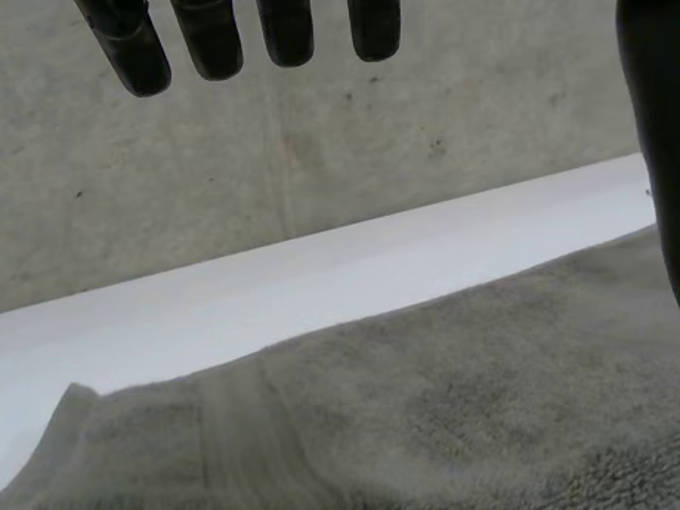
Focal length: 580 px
Tell me the distance from the camera to point (263, 175). Use a full sentence.
From where the picture was taken, point (263, 175) is about 67.3 cm away.
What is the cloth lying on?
A smooth white surface
Which is the more faraway one, point (561, 74) or point (587, 204)? Use a full sentence.
Of point (561, 74) and point (587, 204), the one with the larger depth is point (561, 74).
Would you say the point at (95, 194) sits under 200 cm away from the camera?
yes
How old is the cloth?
I can't tell the cloth's age from the photo.
Find out if the point at (215, 305) is farther than 80 cm from the camera
no
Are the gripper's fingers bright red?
No, the gripper's fingers are black.
